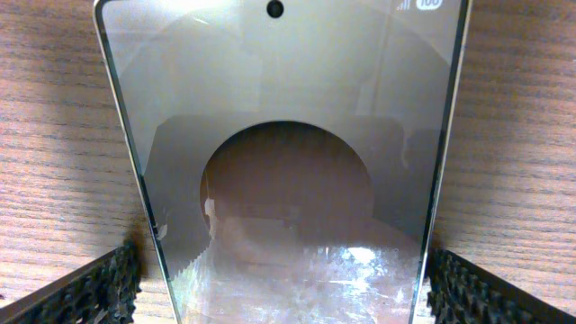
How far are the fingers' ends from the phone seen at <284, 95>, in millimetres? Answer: 55
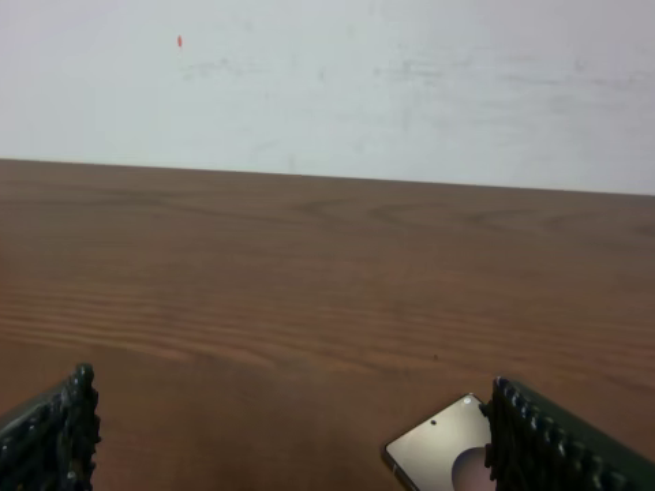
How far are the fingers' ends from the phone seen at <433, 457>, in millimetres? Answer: 197
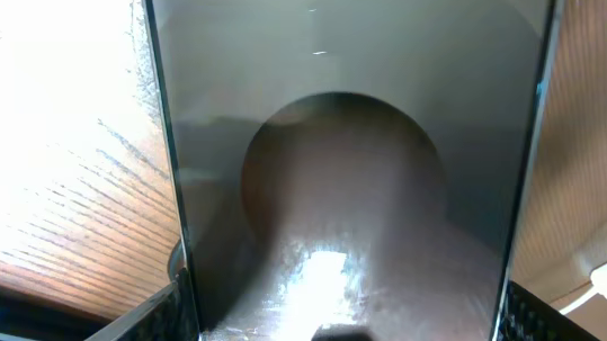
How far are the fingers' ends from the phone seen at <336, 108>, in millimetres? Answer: 52
